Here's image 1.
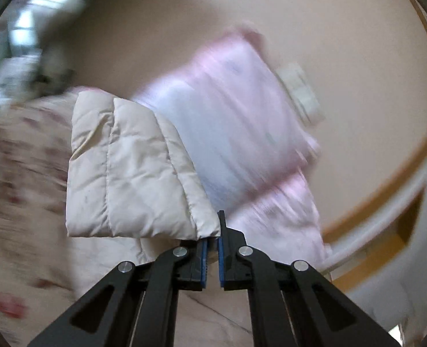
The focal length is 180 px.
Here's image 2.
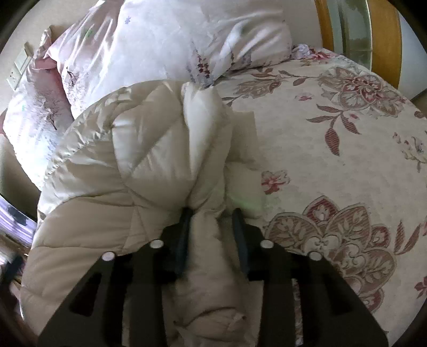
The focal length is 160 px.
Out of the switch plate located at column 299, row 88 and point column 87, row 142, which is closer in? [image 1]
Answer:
point column 87, row 142
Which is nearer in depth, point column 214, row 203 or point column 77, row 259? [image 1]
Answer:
point column 77, row 259
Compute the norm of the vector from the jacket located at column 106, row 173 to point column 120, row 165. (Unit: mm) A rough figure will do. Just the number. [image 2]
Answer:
16
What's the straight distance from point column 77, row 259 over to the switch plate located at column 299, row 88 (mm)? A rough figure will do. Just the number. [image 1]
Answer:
645
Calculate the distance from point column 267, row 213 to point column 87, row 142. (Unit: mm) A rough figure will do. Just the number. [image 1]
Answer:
499
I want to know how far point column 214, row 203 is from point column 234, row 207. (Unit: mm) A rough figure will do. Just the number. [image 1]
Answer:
67
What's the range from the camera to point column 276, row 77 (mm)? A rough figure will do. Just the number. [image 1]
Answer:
444
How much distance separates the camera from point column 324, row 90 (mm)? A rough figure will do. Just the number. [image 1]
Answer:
446
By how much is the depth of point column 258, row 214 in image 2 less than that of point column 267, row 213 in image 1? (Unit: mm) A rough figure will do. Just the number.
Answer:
381
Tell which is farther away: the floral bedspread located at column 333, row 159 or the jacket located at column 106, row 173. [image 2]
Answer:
floral bedspread
